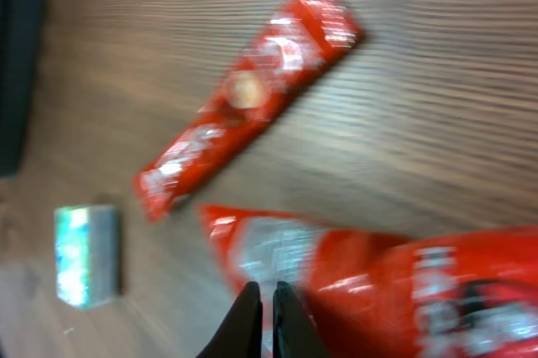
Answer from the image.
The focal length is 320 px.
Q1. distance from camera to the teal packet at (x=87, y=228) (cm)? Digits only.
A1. 23.0

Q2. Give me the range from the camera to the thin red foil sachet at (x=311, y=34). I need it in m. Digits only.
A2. 0.132

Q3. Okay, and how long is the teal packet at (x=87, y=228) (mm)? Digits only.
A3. 74

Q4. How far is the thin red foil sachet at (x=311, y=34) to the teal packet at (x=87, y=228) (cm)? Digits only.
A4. 20.0

